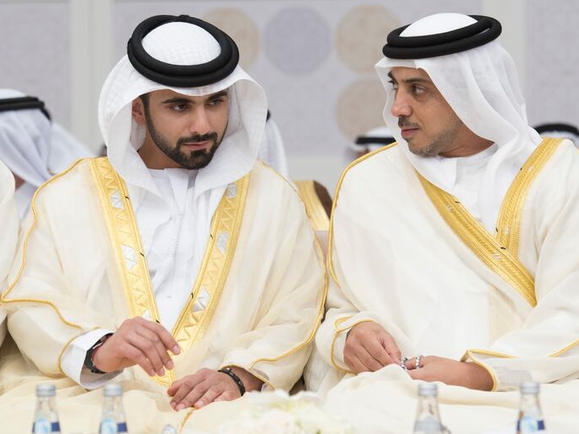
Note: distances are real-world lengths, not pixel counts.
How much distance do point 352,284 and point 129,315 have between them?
2.48ft

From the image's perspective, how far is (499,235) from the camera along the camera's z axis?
7758 millimetres

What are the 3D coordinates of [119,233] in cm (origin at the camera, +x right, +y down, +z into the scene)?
(-58, 6, 816)

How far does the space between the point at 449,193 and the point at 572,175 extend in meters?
0.47

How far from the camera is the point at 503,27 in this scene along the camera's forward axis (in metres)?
17.0

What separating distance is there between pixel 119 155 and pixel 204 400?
1.31 m

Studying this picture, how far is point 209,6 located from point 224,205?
941cm

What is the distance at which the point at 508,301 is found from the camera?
770 cm

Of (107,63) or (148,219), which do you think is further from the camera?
(107,63)

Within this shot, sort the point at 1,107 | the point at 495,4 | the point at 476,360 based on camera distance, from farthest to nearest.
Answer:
the point at 495,4, the point at 1,107, the point at 476,360

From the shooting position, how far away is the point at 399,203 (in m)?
8.21

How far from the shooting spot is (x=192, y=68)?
26.4 ft

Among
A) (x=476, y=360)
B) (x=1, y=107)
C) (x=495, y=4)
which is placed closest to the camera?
(x=476, y=360)

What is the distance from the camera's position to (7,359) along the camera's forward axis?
8.12 metres

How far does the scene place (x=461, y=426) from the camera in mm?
6548

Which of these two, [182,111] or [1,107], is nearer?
[182,111]

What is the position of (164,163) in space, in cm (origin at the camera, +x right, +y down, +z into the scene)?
(-44, -19, 851)

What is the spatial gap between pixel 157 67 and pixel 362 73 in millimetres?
9622

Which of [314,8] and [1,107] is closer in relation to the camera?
[1,107]

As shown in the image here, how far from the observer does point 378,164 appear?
847 centimetres

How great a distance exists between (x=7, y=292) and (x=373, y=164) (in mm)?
1469

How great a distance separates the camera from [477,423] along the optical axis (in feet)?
21.5

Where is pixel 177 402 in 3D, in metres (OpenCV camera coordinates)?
(-0.34, 0.56, 7.28)
